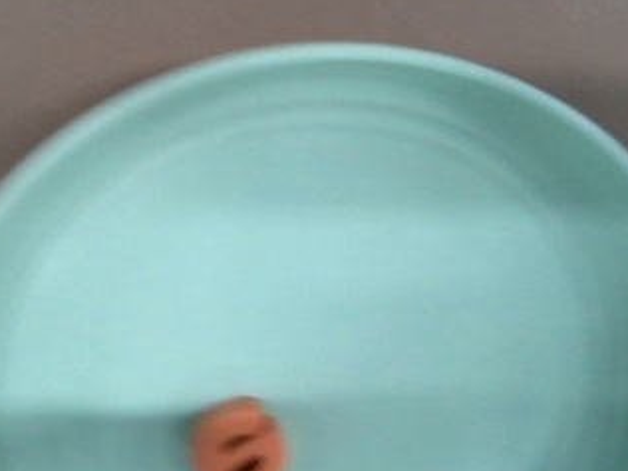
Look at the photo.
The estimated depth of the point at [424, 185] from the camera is 19 cm.
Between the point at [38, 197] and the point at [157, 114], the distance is 3 cm.
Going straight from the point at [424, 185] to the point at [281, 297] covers 4 cm.
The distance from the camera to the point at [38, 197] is 16 cm.
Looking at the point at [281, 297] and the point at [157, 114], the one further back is the point at [281, 297].
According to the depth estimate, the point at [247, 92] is 17 cm from the camera.
